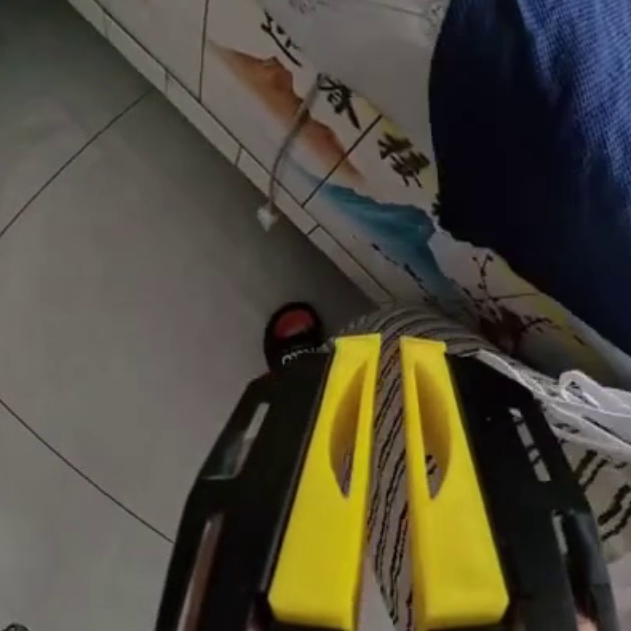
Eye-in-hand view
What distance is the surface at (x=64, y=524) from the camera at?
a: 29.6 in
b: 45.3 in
a
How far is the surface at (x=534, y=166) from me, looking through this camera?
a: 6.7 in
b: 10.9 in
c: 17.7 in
b
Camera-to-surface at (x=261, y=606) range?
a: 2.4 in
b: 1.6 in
a
